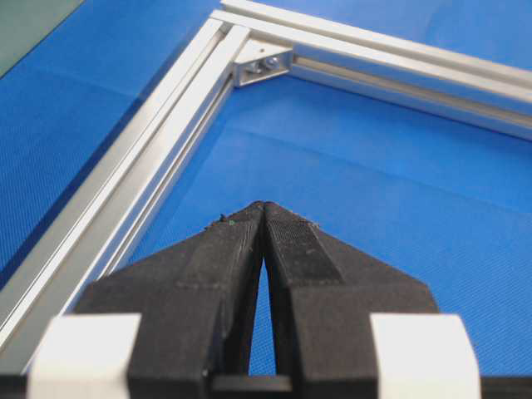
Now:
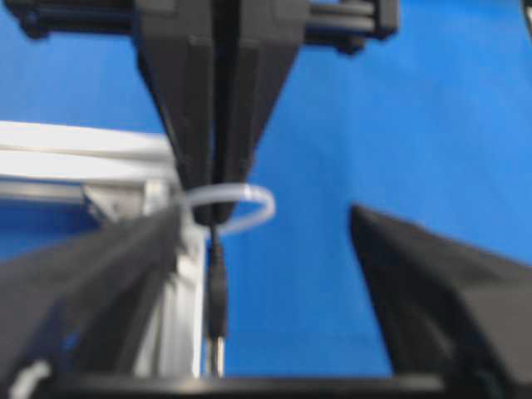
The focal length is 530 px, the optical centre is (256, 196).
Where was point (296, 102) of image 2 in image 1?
out of view
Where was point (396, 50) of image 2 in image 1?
out of view
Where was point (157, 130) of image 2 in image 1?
out of view
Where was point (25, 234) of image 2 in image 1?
[512, 153]
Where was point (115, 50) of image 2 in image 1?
out of view
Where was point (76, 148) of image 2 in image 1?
out of view
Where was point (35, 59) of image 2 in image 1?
[491, 35]
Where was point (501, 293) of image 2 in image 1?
on the gripper
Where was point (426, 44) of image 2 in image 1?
out of view
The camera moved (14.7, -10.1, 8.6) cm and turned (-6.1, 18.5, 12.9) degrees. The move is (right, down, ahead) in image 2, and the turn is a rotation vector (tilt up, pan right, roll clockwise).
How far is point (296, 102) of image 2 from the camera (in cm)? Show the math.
Match in image 1: out of view, so can't triangulate
Depth by eye ≈ 34.2 cm
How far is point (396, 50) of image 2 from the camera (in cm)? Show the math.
Match in image 1: out of view, so can't triangulate
Depth by eye ≈ 39.1 cm
